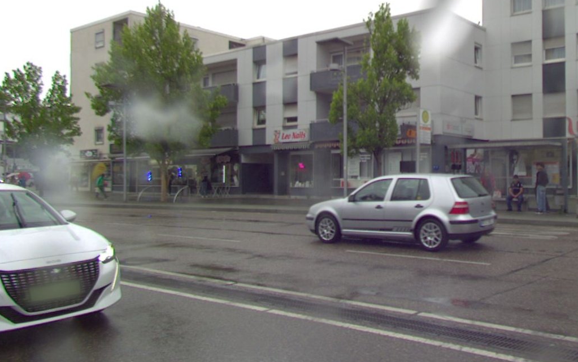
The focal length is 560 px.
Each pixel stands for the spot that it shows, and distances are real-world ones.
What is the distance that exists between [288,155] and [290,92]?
3.91 metres

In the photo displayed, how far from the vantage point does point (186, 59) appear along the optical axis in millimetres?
32912

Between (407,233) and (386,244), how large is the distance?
2.60 feet

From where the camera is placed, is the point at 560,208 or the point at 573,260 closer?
the point at 573,260

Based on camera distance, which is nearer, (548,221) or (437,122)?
(548,221)

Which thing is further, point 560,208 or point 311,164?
point 311,164

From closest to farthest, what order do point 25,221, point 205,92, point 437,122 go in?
point 25,221
point 437,122
point 205,92

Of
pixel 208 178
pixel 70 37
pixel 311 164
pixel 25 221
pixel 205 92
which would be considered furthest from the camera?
pixel 70 37

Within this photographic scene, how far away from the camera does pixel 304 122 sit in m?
32.3

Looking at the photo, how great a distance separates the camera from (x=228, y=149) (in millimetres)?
36629

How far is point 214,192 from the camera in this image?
123ft

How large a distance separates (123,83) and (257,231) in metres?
21.1

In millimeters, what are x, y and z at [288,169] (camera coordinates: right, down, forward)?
(33, -666, 34843)

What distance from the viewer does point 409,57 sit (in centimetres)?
2240

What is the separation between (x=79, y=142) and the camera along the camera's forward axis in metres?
54.1

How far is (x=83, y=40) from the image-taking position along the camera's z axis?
5370 centimetres

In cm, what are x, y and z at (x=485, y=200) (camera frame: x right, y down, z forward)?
(339, 33, 938)

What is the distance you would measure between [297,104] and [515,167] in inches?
499

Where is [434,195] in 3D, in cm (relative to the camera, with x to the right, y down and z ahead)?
(276, 28, 1045)

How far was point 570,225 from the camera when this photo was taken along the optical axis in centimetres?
1329

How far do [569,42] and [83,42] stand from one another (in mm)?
42597

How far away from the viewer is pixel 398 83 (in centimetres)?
2138

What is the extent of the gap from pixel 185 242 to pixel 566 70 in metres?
22.1
